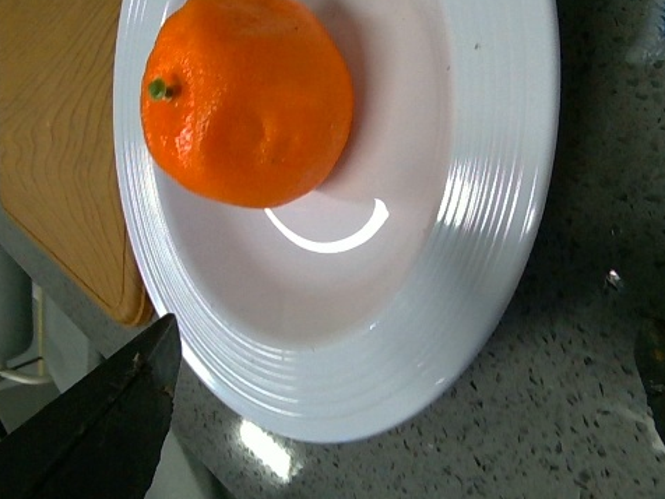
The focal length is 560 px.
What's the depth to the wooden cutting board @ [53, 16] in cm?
I'd say 38.2 cm.
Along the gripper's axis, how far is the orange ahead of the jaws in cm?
About 8.1 cm.
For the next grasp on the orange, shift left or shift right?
Left!
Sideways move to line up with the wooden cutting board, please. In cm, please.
21.5 cm to the left, approximately.
